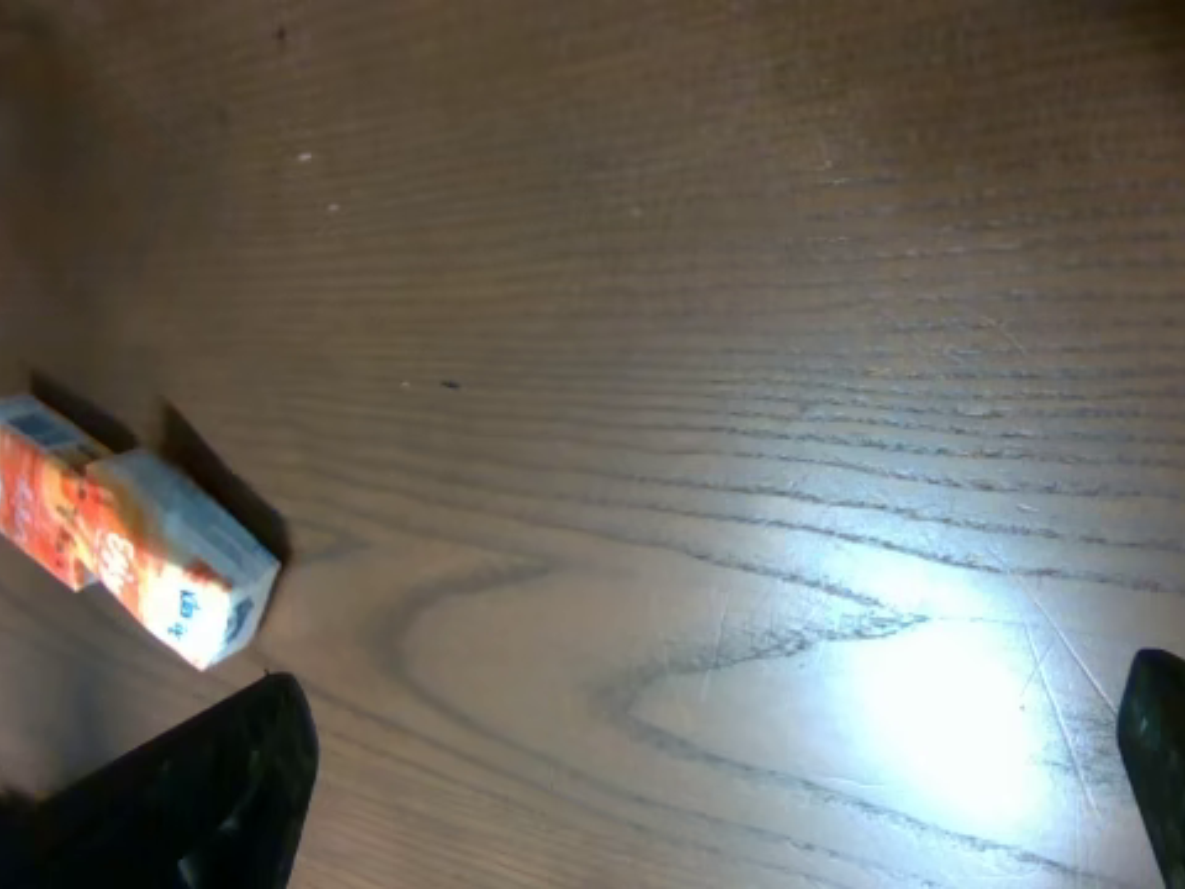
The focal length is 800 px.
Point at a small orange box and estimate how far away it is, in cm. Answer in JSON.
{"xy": [28, 448], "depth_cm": 31.5}
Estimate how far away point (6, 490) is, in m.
0.32
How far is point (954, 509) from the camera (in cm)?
18.8
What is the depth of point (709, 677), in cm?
23.0
